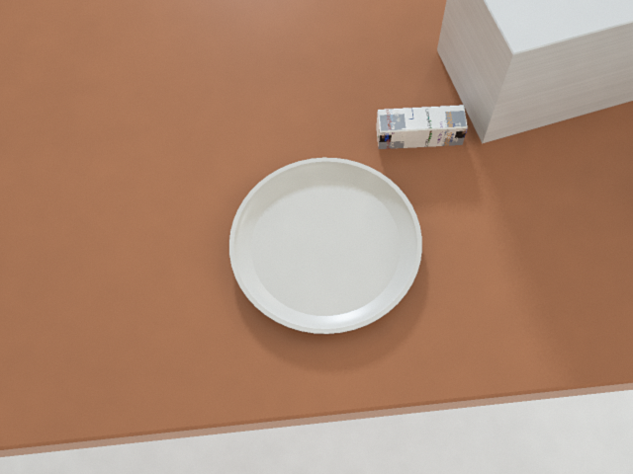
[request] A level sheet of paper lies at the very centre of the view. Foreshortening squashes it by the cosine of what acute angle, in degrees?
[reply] 25°
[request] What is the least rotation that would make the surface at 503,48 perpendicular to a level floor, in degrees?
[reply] 1°
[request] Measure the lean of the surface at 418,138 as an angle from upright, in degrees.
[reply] 0°
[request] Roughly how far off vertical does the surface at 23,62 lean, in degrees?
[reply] 90°
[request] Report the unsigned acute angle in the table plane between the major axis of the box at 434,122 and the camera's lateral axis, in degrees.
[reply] 2°
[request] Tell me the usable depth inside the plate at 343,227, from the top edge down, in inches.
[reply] 0.3in
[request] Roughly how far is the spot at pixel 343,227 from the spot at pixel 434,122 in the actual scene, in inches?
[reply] 3.9in
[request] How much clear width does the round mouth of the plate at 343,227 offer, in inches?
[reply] 4.9in
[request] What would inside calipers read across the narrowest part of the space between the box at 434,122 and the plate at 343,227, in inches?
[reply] 0.8in
